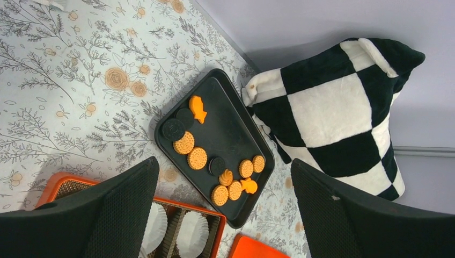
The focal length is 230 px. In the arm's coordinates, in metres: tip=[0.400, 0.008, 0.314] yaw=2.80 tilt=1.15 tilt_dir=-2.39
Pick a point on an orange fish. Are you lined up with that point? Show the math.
Orange fish: pixel (196, 106)
Going straight down, the gripper lands at: (89, 152)
Offset right in the image: about 0.195 m
Offset up in the image: about 0.096 m
Image right, in the arm's axes = (cos(yaw), sin(yaw)) = (cos(2.80), sin(2.80)) = (-0.942, 0.335)
Image up, in the arm's axes = (-sin(yaw), cos(yaw)) = (-0.335, -0.942)
Move = offset right * image right + offset up * image up = 0.195 * (-0.942, 0.335) + 0.096 * (-0.335, -0.942) = (-0.216, -0.025) m
Target = tip + move = (0.400, 0.008) + (-0.216, -0.025) = (0.184, -0.017) m
Distance to move = sqrt((-0.216)^2 + (-0.025)^2) = 0.217 m
Lined up (within 0.02 m)? 0.217 >= 0.02, so no
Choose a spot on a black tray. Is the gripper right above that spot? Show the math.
Black tray: pixel (228, 135)
Going straight down, the gripper lands at: (89, 152)
Offset right in the image: about 0.307 m
Offset up in the image: about 0.039 m
Image right, in the arm's axes = (cos(yaw), sin(yaw)) = (cos(2.80), sin(2.80)) = (-0.942, 0.335)
Image up, in the arm's axes = (-sin(yaw), cos(yaw)) = (-0.335, -0.942)
Move = offset right * image right + offset up * image up = 0.307 * (-0.942, 0.335) + 0.039 * (-0.335, -0.942) = (-0.302, 0.066) m
Target = tip + move = (0.400, 0.008) + (-0.302, 0.066) = (0.098, 0.074) m
Distance to move = sqrt((-0.302)^2 + 0.066^2) = 0.309 m
Lined up (within 0.02 m)? 0.309 >= 0.02, so no
